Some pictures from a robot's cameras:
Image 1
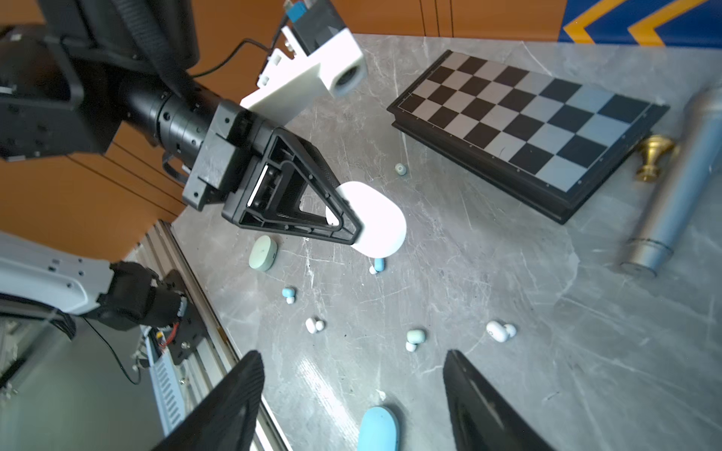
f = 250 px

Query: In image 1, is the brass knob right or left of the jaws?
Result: right
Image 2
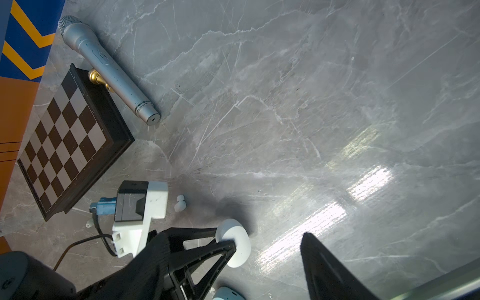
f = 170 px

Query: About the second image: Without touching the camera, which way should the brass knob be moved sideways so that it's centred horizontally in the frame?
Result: right
